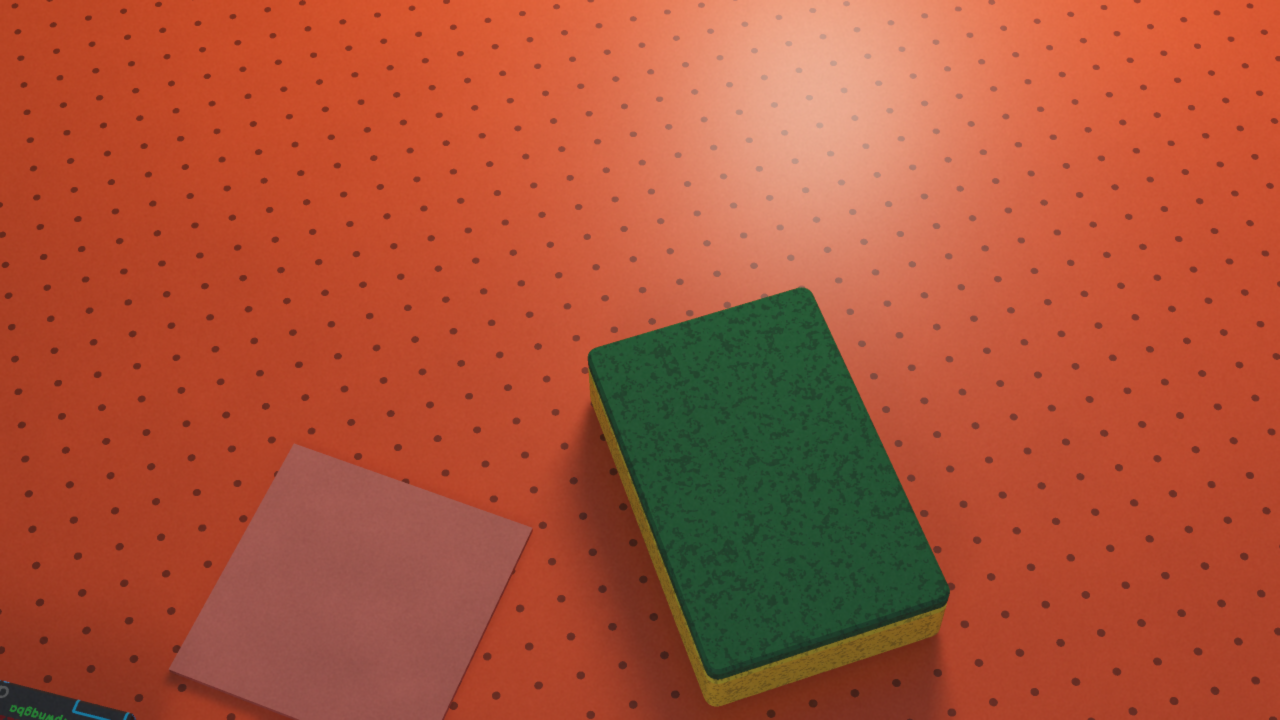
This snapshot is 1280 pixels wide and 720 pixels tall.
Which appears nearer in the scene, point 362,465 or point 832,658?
point 832,658

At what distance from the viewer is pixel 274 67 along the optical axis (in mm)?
687

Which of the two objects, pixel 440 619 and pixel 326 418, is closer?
pixel 440 619

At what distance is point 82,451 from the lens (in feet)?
1.996

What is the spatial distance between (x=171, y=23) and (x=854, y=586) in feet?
1.056

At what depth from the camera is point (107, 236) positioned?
2.134 ft

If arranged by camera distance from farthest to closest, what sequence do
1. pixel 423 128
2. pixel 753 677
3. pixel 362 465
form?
pixel 423 128
pixel 362 465
pixel 753 677

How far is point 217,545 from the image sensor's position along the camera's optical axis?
1.939 ft

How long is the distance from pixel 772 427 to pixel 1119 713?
12.6cm

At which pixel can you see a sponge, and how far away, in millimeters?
(764, 496), 567 millimeters

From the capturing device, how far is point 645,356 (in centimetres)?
59.2

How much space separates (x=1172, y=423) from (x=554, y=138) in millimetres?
221

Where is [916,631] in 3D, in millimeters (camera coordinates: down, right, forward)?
(77, 78, 563)

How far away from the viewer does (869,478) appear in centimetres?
57.0

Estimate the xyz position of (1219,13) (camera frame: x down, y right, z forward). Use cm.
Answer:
(-12.0, 20.2, 69.4)

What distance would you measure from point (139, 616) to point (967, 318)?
0.268 metres

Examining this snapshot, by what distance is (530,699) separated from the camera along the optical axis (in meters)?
0.564

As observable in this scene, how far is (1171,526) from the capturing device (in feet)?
1.936
